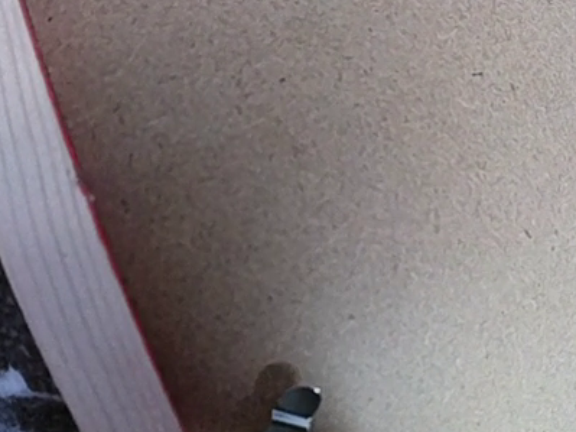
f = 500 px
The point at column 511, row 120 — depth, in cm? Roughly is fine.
The camera is 10 cm from the point at column 511, row 120.

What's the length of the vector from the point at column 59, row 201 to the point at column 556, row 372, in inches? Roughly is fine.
My estimate is 5 in.

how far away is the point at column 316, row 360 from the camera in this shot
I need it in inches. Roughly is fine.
Close to 4 in.

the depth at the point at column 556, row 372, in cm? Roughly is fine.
Depth: 11 cm.

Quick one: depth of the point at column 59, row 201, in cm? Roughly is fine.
I'd say 8 cm.

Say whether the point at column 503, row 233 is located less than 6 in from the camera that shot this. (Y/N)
Y

